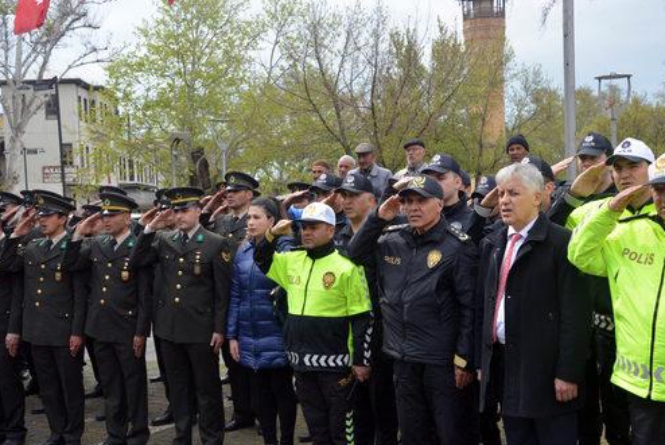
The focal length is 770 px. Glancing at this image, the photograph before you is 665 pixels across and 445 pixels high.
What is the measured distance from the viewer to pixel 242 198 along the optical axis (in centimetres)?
758

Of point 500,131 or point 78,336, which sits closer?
point 78,336

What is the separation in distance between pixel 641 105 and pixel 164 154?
2214cm

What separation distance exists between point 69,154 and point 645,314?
44289 millimetres

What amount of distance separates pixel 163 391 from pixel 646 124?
3142 centimetres

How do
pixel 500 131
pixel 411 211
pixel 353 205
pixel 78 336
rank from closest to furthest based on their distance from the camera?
pixel 411 211 < pixel 353 205 < pixel 78 336 < pixel 500 131

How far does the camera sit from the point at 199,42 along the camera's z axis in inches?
1245

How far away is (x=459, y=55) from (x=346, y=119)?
353 centimetres

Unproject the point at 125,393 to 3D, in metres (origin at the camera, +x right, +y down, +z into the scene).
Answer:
(-1.84, 1.52, 6.83)

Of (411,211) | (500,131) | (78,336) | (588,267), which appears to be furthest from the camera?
(500,131)

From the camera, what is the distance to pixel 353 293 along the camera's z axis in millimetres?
5344

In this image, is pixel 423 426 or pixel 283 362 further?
pixel 283 362

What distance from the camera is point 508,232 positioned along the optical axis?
4.57m

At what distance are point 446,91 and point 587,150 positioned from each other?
1481 cm

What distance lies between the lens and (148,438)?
22.4ft

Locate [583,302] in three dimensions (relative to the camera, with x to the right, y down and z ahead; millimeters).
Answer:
(1378, 440, 4207)

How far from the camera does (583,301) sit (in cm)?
421

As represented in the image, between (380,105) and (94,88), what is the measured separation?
2132cm

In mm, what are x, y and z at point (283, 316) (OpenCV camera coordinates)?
(-394, 751, 6161)

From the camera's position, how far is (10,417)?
23.3 ft

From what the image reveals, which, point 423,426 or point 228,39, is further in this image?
point 228,39

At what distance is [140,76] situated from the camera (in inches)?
1251

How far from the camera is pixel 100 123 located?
1330 inches
